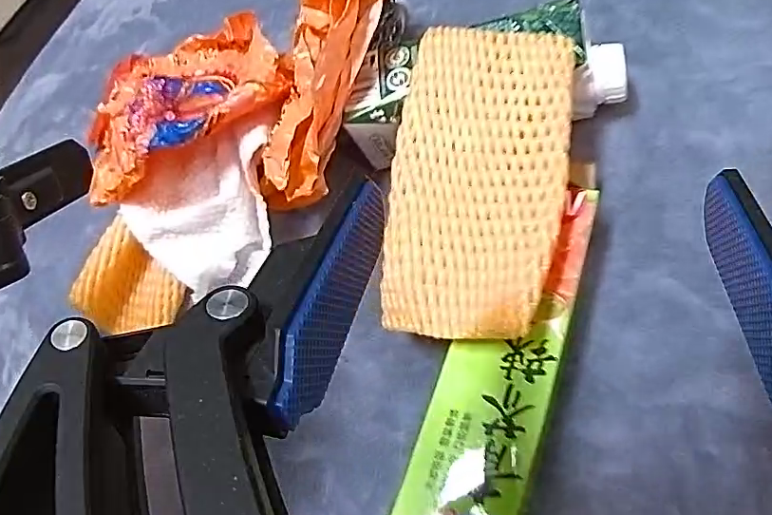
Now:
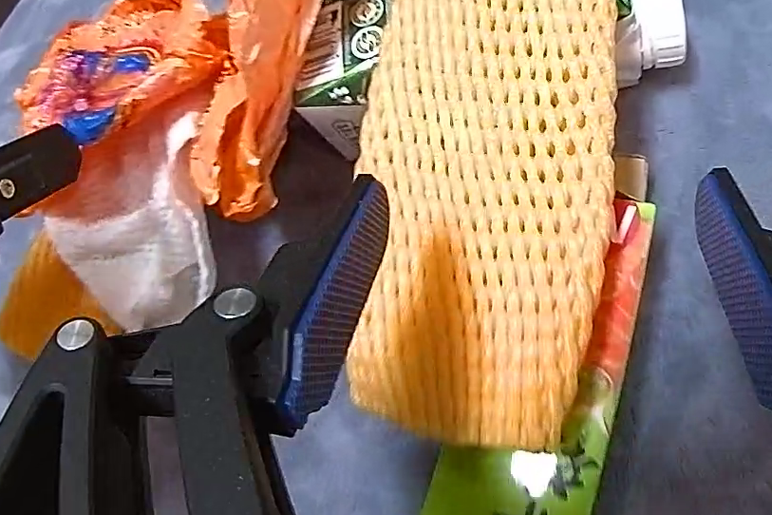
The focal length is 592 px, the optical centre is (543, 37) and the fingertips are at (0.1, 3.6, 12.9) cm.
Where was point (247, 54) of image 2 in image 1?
[315, 83]
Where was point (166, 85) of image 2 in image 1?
[246, 103]
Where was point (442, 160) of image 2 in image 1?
[453, 159]
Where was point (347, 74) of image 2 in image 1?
[382, 101]
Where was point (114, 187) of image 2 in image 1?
[184, 183]
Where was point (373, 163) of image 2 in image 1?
[405, 159]
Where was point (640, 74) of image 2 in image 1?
[595, 108]
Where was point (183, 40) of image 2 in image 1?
[260, 71]
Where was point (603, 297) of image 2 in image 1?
[558, 250]
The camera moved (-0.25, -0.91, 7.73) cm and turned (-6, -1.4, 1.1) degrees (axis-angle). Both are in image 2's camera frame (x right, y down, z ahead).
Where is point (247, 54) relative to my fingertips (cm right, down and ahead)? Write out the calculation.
In image 1: (315, 83)
Lens distortion: too large to triangulate
Depth by eye ≈ 16.2 cm
Right of the camera ≈ -8.9 cm
Down from the camera ≈ 0.5 cm
Offset = (right, down, depth) − fingertips = (-8.9, 0.5, 16.2) − (0.1, 3.6, 12.9) = (-9.0, -3.1, 3.3) cm
Would closing now pinch that exact spot? no
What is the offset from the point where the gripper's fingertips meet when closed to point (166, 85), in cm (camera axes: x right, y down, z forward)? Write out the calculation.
In image 1: (246, 103)
Lens distortion: too large to triangulate
Depth by eye ≈ 16.4 cm
Right of the camera ≈ -12.3 cm
Down from the camera ≈ 1.6 cm
Offset = (right, down, depth) − fingertips = (-12.3, 1.6, 16.4) − (0.1, 3.6, 12.9) = (-12.4, -2.0, 3.5) cm
Would closing now pinch that exact spot? no
